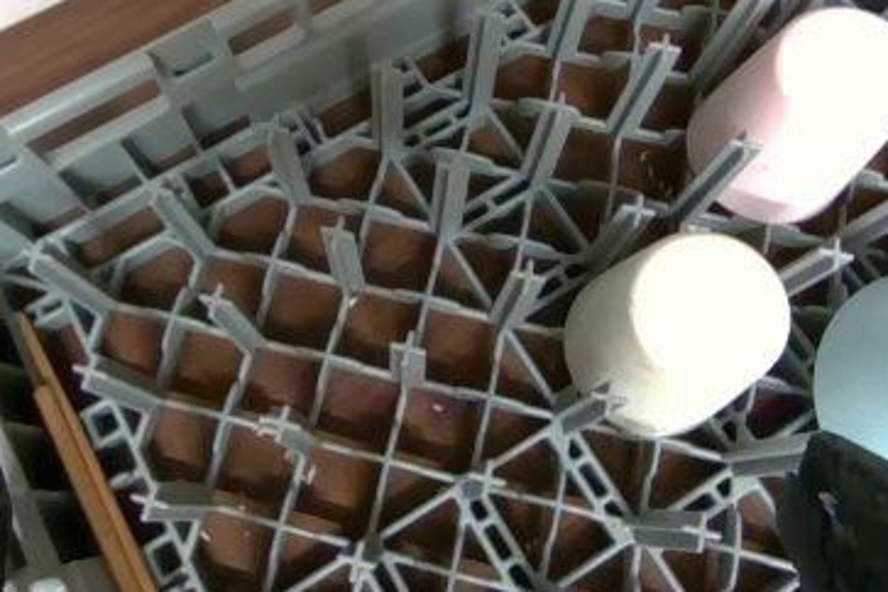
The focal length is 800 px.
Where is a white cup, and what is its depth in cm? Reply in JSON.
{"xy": [676, 324], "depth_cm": 27.9}
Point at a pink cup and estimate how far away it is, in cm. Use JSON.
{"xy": [818, 99], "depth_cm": 31.0}
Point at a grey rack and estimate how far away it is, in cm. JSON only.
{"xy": [289, 221], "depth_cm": 39.6}
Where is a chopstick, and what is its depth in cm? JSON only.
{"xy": [106, 517], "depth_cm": 33.9}
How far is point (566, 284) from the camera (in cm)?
37.4
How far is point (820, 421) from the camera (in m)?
0.326
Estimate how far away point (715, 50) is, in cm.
38.7
